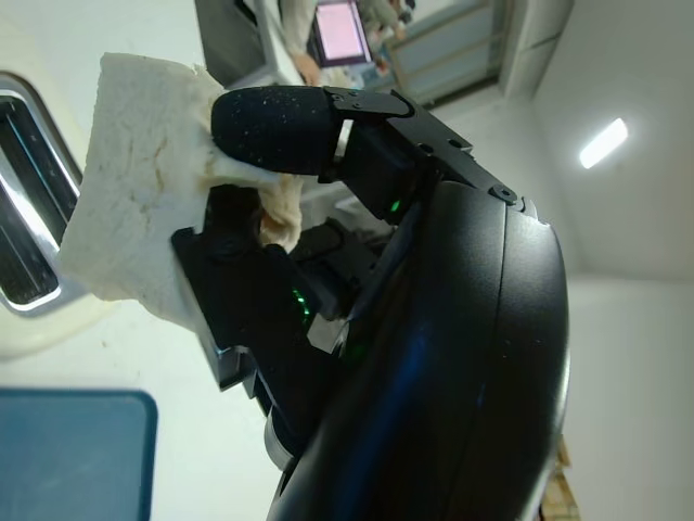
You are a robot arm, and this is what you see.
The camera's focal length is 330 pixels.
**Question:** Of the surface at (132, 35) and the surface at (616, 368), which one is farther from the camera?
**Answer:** Probably the surface at (616, 368).

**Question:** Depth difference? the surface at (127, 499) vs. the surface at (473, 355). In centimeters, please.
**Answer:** by 30.1 centimeters

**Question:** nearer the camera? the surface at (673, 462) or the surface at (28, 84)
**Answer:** It's the surface at (28, 84).

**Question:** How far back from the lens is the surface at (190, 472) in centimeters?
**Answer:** Looks like 43.7 centimeters.

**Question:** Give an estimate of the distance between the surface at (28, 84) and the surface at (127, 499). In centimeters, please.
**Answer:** The distance is about 41.3 centimeters.

